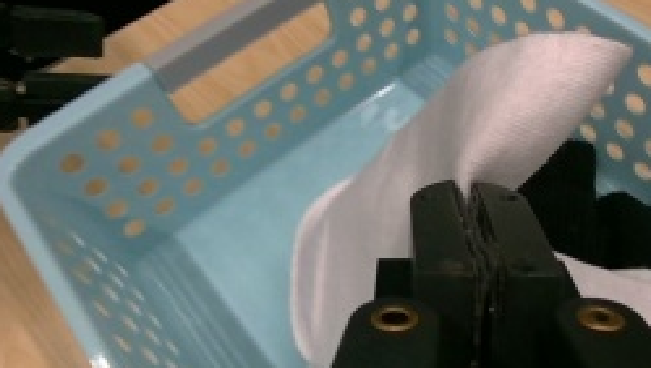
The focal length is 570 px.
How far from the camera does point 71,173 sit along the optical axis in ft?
0.752

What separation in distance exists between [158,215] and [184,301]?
0.040m

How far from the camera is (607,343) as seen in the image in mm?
61

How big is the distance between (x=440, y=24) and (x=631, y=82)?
11.2 cm

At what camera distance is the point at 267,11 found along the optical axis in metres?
0.239

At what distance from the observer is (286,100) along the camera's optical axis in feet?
0.892

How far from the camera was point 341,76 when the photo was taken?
284 millimetres

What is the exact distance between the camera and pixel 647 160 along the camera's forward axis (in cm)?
22.0

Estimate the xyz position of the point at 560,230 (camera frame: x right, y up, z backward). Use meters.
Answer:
(0.096, -0.019, -0.222)

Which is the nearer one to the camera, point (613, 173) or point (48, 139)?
point (48, 139)

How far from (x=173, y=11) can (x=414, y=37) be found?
16.9 centimetres

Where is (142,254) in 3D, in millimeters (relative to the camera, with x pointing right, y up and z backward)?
(-82, -32, -275)

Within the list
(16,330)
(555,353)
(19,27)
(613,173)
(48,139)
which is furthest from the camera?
(19,27)

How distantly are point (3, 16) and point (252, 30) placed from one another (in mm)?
150

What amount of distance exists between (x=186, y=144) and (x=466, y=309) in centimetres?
19.6

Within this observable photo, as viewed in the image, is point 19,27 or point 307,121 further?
point 19,27

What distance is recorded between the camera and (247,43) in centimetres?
24.2

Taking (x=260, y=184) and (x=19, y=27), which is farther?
(x=19, y=27)

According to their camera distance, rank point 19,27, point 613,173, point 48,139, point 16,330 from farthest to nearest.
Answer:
point 19,27, point 16,330, point 613,173, point 48,139

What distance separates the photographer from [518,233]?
0.278 feet

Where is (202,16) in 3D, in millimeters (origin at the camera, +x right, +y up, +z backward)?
(-75, 105, -374)

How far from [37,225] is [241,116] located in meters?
0.095

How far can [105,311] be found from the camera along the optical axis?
191 millimetres
